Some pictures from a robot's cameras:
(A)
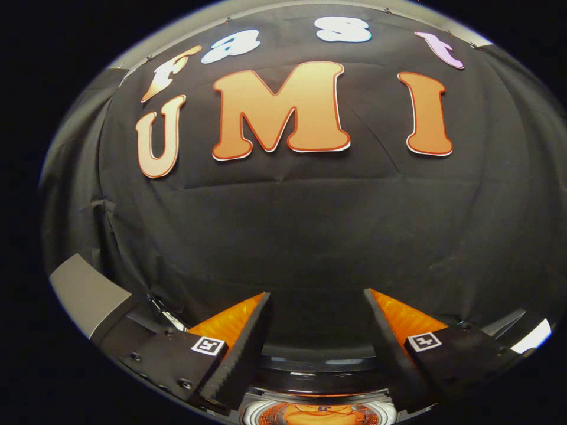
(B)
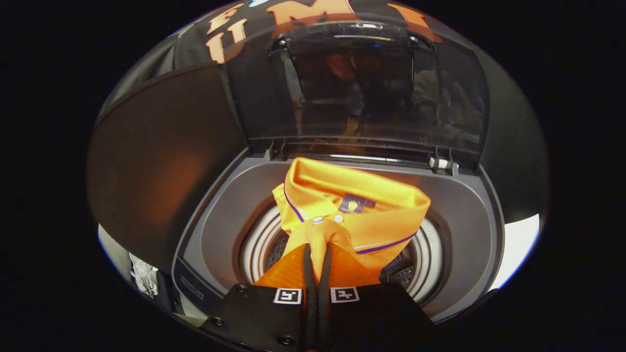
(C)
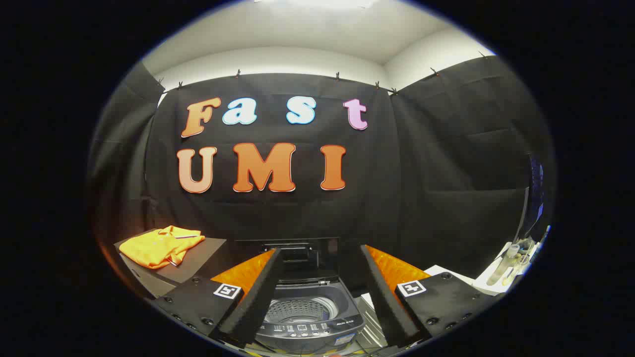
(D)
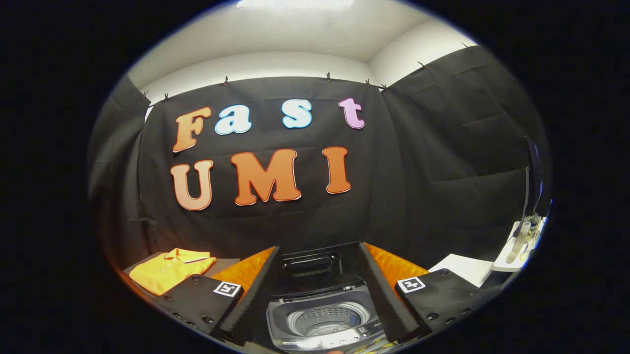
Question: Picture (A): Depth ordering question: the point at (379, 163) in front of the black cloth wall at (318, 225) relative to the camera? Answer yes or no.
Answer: yes

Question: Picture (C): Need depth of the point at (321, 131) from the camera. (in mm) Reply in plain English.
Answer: Depth: 1010 mm.

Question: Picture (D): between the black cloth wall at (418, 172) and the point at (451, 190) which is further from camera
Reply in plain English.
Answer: The black cloth wall at (418, 172) sits farther back.

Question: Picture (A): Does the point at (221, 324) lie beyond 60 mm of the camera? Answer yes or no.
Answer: yes

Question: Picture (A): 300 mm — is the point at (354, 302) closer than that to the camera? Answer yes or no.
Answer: no

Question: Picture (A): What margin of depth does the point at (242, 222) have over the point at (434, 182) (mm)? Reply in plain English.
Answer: The point at (242, 222) is 175 mm farther back.

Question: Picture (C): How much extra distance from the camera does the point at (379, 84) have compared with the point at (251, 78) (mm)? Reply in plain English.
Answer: Approximately 305 mm.

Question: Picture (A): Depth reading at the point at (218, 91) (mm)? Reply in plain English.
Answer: It's about 469 mm away.

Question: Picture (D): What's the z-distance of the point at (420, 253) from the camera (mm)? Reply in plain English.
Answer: I'd estimate 942 mm.

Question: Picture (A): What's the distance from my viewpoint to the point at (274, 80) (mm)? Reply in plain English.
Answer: 421 mm.

